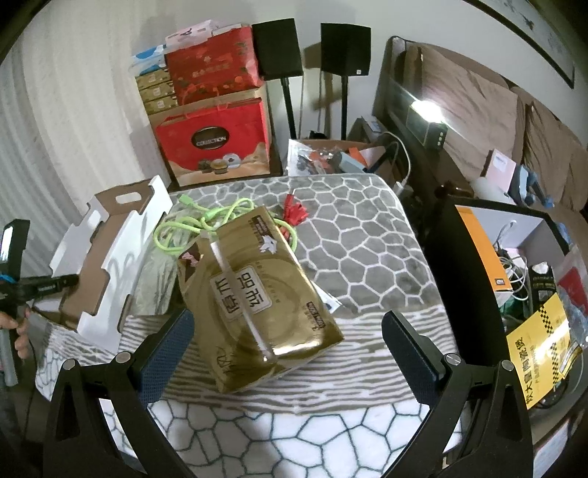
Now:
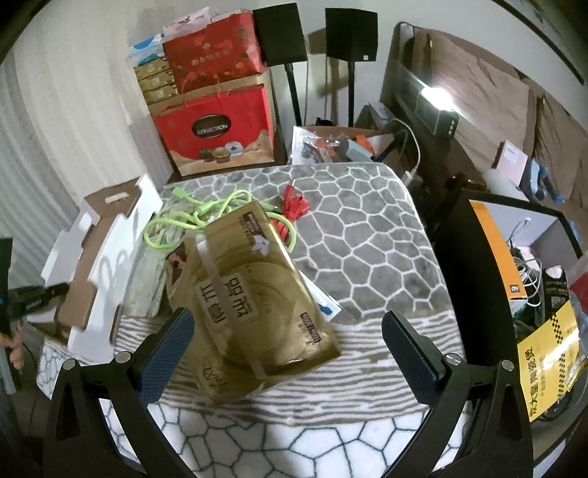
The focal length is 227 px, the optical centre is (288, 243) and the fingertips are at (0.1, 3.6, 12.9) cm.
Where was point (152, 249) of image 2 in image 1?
[160, 252]
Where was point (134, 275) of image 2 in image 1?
[140, 277]
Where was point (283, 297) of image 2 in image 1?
[291, 288]
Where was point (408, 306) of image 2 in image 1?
[401, 302]
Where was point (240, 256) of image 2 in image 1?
[250, 254]
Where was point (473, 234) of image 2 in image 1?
[460, 235]
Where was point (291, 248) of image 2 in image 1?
[293, 250]
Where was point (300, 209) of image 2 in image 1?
[299, 215]
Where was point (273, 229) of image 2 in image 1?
[279, 231]
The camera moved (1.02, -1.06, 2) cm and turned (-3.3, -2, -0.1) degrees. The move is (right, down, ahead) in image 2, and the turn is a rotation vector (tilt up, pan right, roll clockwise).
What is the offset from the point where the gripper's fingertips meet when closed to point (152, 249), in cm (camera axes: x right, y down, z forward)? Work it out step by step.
In image 1: (160, 252)
Lens distortion: too large to triangulate
Estimated depth ≈ 23.4 cm
Right of the camera ≈ -16.1 cm
Down from the camera ≈ 0.7 cm
Offset = (right, down, depth) − fingertips = (-16.1, 0.7, 23.4) − (0.1, 3.6, 12.9) = (-16.2, -2.9, 10.5) cm
Would closing now pinch that exact spot? no
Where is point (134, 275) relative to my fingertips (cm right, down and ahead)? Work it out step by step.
In image 1: (140, 277)
Lens distortion: too large to triangulate
Estimated depth ≈ 22.3 cm
Right of the camera ≈ -18.4 cm
Down from the camera ≈ 3.8 cm
Offset = (right, down, depth) − fingertips = (-18.4, 3.8, 22.3) − (0.1, 3.6, 12.9) = (-18.5, 0.2, 9.4) cm
Would closing now pinch that exact spot? no
